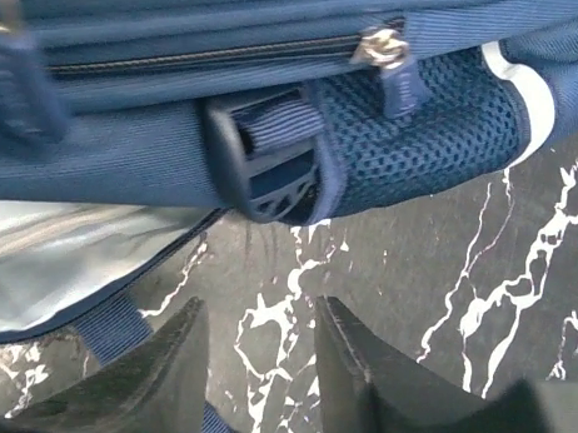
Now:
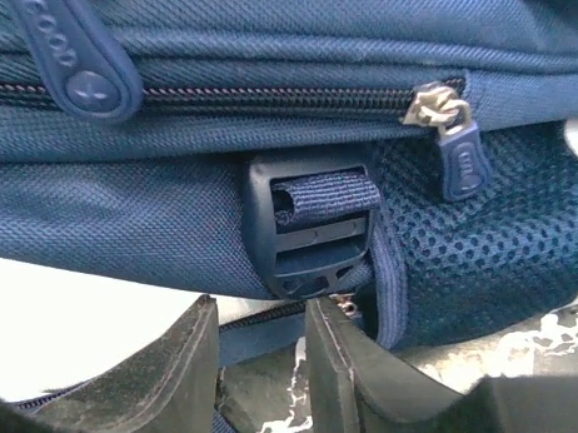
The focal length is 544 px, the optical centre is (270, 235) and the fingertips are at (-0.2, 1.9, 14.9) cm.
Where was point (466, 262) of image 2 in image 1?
[398, 171]
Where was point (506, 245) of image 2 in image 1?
[430, 157]
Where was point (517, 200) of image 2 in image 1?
[438, 113]
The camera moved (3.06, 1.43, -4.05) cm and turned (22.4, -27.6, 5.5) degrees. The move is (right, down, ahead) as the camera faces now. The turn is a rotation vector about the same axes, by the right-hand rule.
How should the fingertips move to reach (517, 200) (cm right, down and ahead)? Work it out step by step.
Match in image 1: (438, 113)
Lens distortion: small
Without the rotation = (438, 113) rotated by (-22.4, 27.6, -5.5) degrees = (796, 292)
Disparity in x = 796 - 517 = 279 px
Pixels from centre = 796 - 270 = 526 px
Depth = (focal length * move right - pixels from centre * move ahead) / disparity = (544 * 3.06 - 526 * (-4.05)) / 279 = (1664.64 - (-2130.3)) / 279 = 3794.94 / 279 = 13.6 cm
Right of the camera = (x - centre x) * depth / focal length = (517 - 270) * 13.6 / 544 = 6.2 cm
Down from the camera = (y - centre y) * depth / focal length = (200 - 235) * 13.6 / 544 = -0.9 cm
From the fingertips = (right, down, depth) - fingertips = (6.2, -0.9, 13.6) - (-0.2, 1.9, 14.9) = (6.4, -2.8, -1.3) cm
Would the fingertips close on that exact spot? no
